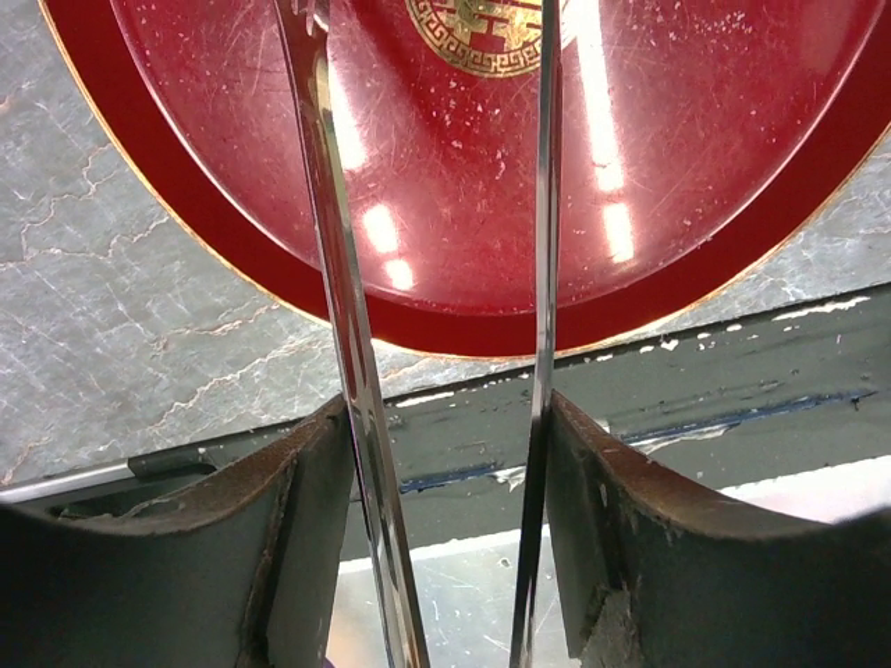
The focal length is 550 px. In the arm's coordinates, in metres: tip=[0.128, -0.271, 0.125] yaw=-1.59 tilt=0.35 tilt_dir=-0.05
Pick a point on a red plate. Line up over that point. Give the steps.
Red plate: at (460, 209)
Going straight down, the gripper lands at: (445, 255)
Gap right in the image ≈ 0.006 m
Gap up in the image ≈ 0.022 m
Image right, in the arm's axes = (cos(yaw), sin(yaw)) = (cos(-1.59), sin(-1.59)) = (-0.019, -1.000)
Image up, in the arm's axes = (-sin(yaw), cos(yaw)) = (1.000, -0.019)
Move = gap right · image right + gap up · image up = 0.006 · (-0.019, -1.000) + 0.022 · (1.000, -0.019) = (0.022, -0.006) m
Target = tip + move = (0.128, -0.271) + (0.022, -0.006) = (0.150, -0.277) m
Length of the move = √(0.022² + (-0.006)²) = 0.023 m
Lined up before the move (within 0.02 m)? 0.023 ≥ 0.02, so no
